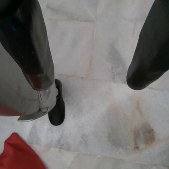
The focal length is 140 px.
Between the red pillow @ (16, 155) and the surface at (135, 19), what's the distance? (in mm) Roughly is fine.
758 millimeters
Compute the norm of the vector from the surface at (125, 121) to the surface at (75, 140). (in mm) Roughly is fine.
226 millimeters
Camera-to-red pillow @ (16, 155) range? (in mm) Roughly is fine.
474 millimeters
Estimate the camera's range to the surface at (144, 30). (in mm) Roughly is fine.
77 millimeters
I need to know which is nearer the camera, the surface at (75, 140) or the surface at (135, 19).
the surface at (75, 140)
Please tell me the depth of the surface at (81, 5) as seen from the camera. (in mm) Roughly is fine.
658 millimeters
